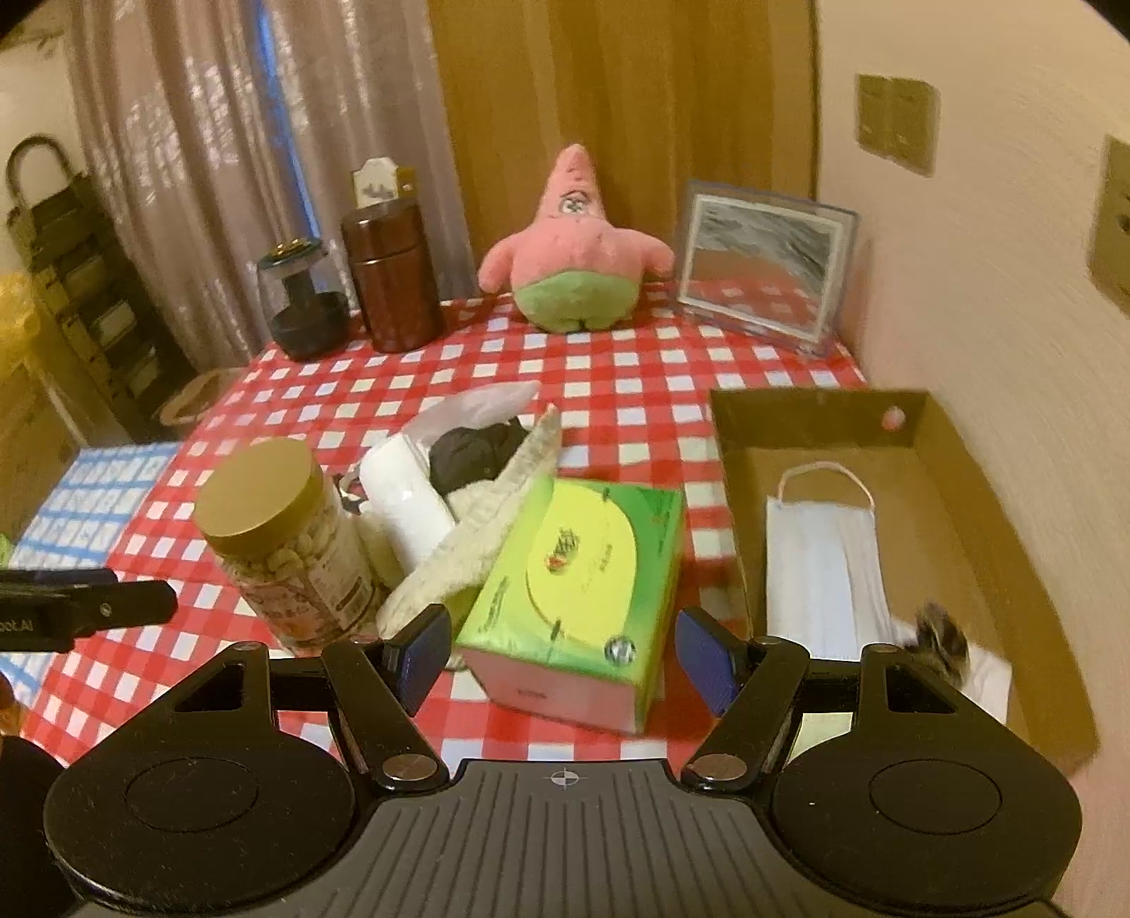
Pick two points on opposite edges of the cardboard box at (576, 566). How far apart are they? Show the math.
Real size ~ 14.5 cm
Edge pixels: (544, 715), (596, 481)
Apparent size = sqrt((596 - 544)**2 + (715 - 481)**2) = 240 px
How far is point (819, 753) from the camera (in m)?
0.060
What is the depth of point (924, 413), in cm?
39.7
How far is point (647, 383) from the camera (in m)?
0.551
